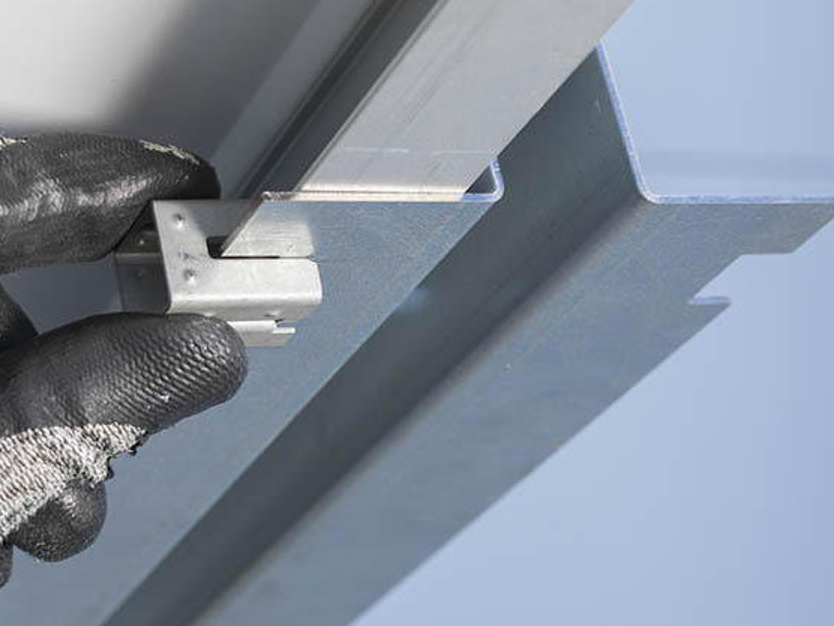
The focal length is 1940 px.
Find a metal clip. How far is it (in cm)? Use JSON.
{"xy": [209, 276], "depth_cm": 34.9}
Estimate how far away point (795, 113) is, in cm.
45.8
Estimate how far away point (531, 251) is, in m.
0.414
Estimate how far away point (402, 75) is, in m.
0.318
